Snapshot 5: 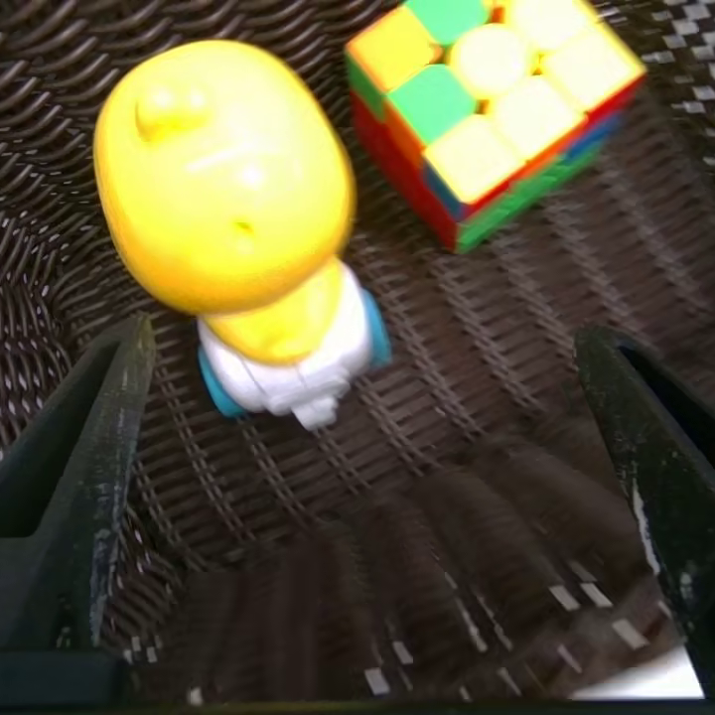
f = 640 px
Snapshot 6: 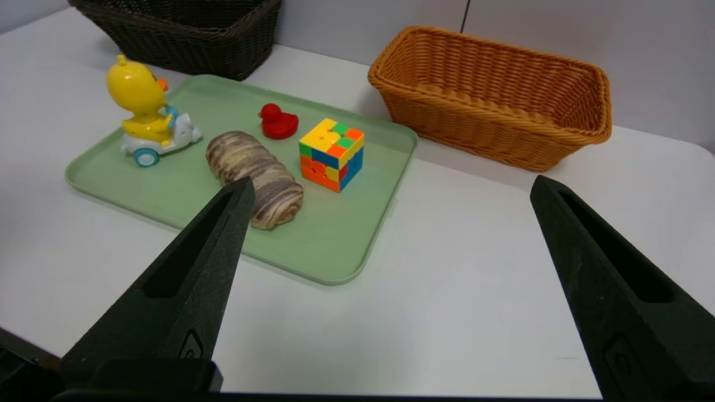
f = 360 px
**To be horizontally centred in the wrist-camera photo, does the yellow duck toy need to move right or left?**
right

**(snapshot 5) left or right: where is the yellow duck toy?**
left

